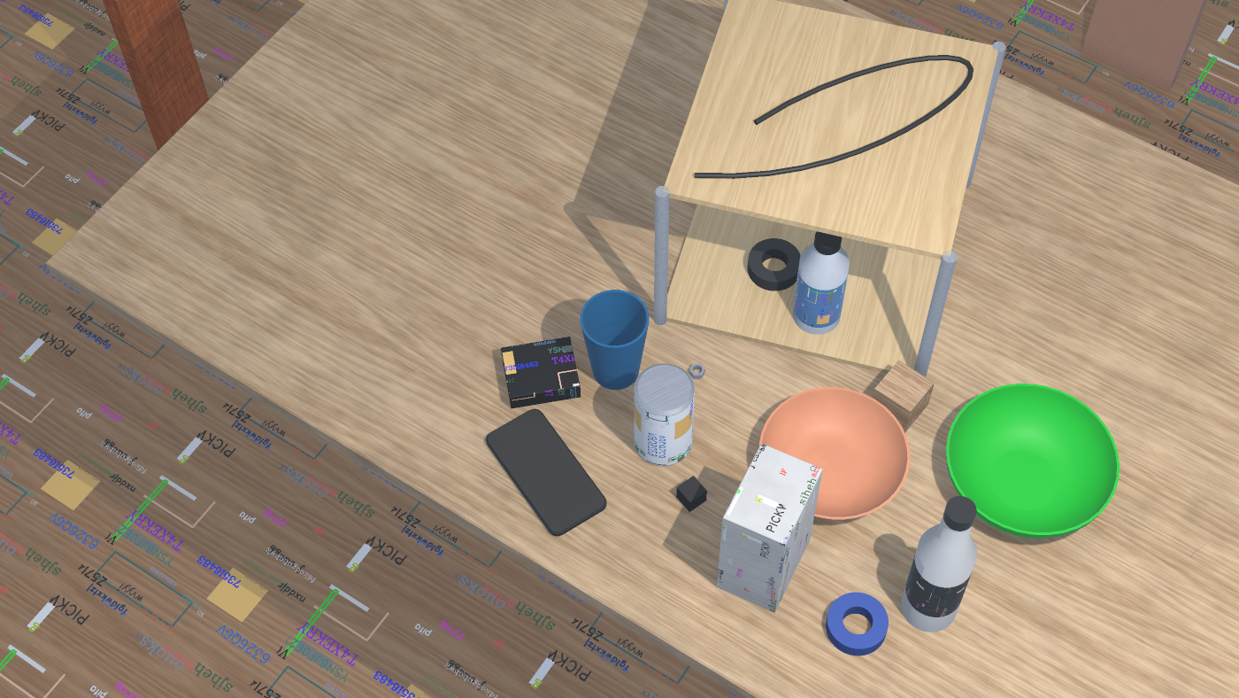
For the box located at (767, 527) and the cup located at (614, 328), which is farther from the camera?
cup
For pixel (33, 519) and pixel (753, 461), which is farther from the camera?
pixel (33, 519)
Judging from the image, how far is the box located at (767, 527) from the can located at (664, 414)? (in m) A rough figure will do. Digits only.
0.2
